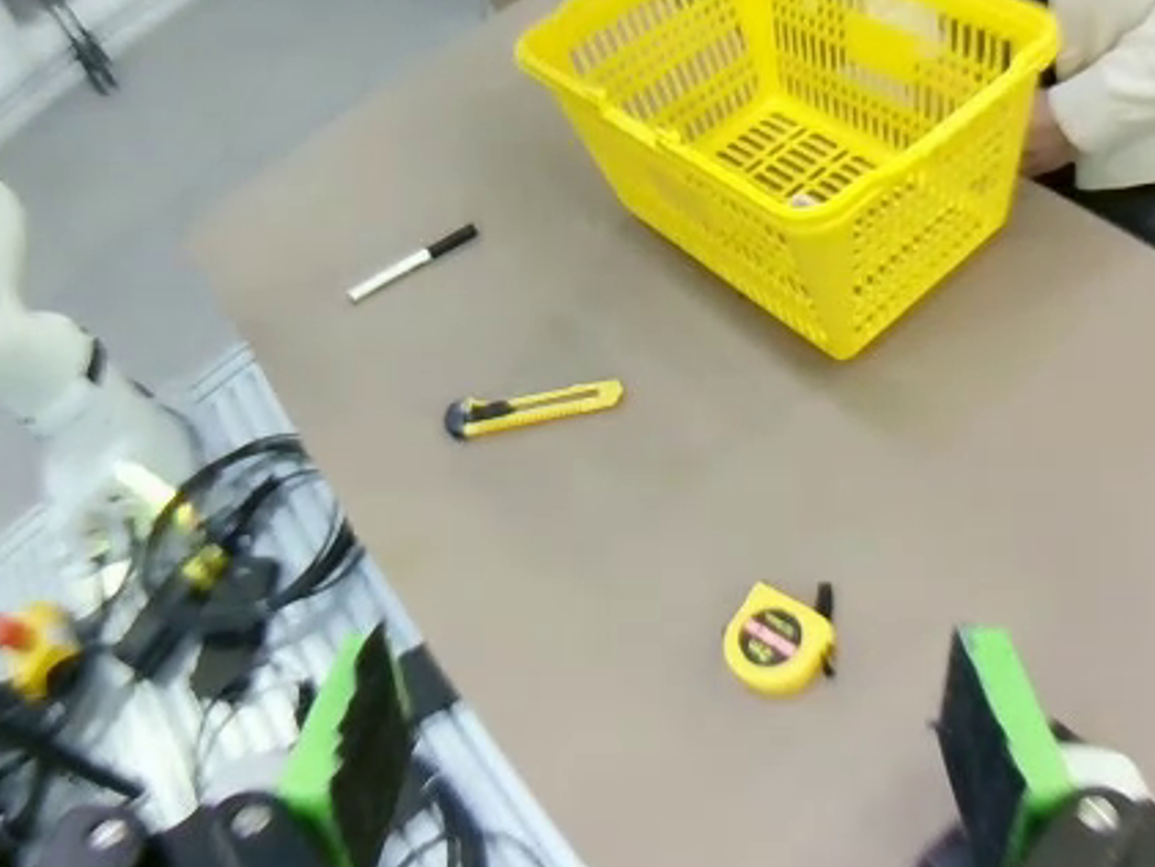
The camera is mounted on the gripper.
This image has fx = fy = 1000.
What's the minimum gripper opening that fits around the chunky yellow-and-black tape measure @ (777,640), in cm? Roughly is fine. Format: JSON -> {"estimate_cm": 7}
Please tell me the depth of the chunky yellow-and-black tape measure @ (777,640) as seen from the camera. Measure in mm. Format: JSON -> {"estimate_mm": 574}
